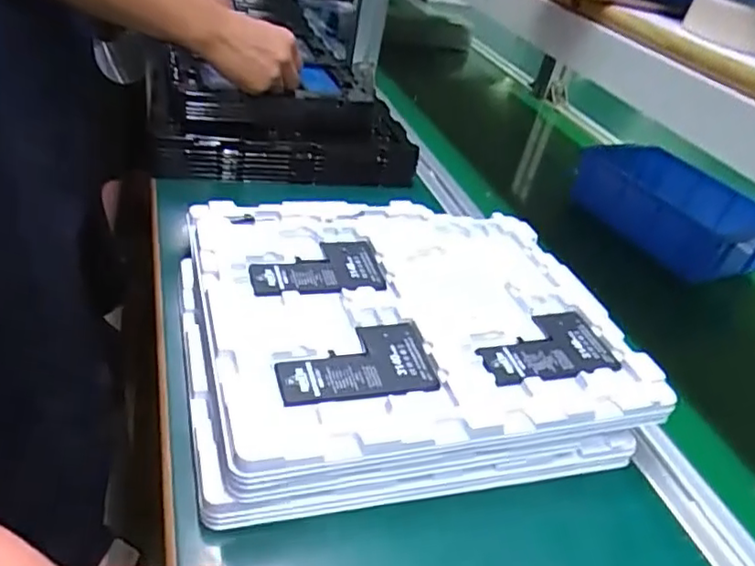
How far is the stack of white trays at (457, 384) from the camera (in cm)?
45.7
